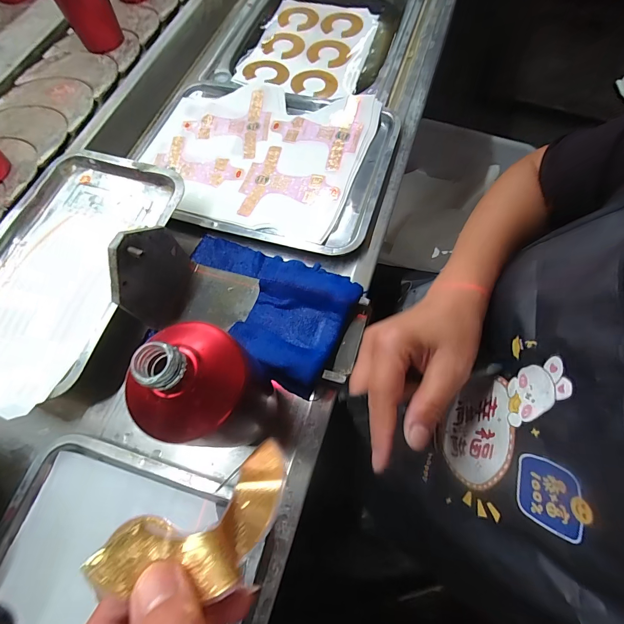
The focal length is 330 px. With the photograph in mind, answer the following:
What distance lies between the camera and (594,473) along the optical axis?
16.9 centimetres

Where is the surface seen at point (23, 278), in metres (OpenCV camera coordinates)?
(-0.349, -0.041, 0.401)

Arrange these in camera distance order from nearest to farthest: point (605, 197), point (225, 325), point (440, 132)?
1. point (605, 197)
2. point (225, 325)
3. point (440, 132)

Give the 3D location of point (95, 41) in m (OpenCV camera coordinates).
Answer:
(-0.410, -0.512, 0.627)

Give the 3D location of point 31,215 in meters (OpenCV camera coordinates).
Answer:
(-0.371, -0.128, 0.438)

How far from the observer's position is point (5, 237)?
42.0cm

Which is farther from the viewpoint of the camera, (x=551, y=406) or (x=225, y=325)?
(x=225, y=325)

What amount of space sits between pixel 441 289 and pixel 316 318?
0.493 feet

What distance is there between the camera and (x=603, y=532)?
0.538 feet

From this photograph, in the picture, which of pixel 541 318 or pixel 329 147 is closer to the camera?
pixel 541 318

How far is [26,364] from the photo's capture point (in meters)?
0.353

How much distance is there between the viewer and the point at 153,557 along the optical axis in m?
0.133

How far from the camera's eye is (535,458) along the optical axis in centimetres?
19.9

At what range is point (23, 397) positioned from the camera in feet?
1.094

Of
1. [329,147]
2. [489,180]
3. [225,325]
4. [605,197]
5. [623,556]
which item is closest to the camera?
[623,556]

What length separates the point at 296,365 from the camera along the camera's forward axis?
34.0 cm

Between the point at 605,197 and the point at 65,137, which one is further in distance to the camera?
the point at 65,137

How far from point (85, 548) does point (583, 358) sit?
0.436 metres

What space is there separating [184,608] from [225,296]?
1.089ft

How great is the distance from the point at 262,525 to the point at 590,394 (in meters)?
0.187

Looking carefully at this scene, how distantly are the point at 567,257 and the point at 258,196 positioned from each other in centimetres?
38.1

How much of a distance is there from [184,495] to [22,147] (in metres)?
0.589

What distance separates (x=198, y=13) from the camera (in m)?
0.650
